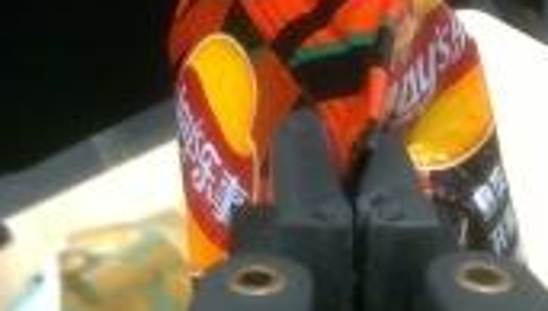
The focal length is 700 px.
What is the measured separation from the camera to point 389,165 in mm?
92

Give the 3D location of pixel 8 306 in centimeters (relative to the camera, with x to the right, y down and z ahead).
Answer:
(-19.3, 10.9, 50.9)

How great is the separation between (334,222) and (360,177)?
0.57 inches

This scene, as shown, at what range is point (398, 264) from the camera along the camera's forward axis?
0.080 meters

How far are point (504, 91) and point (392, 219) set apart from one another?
1.792 ft

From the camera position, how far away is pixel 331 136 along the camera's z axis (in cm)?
10.1

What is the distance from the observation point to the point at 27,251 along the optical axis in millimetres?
544

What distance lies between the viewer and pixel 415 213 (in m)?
0.081

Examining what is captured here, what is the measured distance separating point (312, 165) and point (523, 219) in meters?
0.435

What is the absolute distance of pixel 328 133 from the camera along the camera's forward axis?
0.102m

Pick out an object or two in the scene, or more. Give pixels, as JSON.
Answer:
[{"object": "bag", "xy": [322, 52]}]

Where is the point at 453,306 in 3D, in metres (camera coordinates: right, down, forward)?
(0.017, 0.014, 0.068)

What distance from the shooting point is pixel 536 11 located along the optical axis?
145.5 cm

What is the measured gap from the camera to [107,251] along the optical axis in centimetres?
42.2
